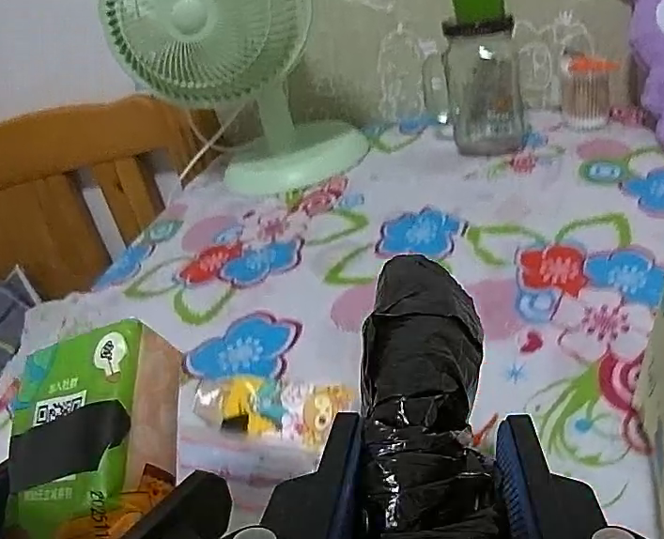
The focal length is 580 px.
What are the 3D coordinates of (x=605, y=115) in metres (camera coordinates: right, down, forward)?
(0.299, -0.177, 0.579)

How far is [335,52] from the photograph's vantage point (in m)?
0.703

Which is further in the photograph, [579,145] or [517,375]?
[579,145]

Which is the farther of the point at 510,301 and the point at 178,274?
the point at 178,274

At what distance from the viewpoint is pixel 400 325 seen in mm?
127

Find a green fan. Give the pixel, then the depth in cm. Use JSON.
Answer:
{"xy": [210, 20], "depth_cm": 48.1}

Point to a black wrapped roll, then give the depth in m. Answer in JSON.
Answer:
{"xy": [426, 414], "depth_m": 0.110}

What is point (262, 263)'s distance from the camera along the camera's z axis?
0.496 meters

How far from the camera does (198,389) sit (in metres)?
0.341

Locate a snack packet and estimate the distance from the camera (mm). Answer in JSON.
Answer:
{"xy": [257, 400], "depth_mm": 296}

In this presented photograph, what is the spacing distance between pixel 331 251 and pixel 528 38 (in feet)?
1.234

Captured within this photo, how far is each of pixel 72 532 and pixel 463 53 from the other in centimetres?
52.8

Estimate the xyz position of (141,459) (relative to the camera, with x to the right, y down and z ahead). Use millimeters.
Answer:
(-47, 44, 128)

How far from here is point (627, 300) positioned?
1.116 ft

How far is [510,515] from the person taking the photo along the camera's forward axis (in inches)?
3.57

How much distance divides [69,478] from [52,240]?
97.3 centimetres

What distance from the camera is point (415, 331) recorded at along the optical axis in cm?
12.4

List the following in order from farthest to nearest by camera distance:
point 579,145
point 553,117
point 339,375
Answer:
point 553,117 > point 579,145 > point 339,375

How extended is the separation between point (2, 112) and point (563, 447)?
1012 millimetres

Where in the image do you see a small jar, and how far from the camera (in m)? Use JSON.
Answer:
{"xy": [589, 92], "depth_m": 0.560}

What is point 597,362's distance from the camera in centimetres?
30.4
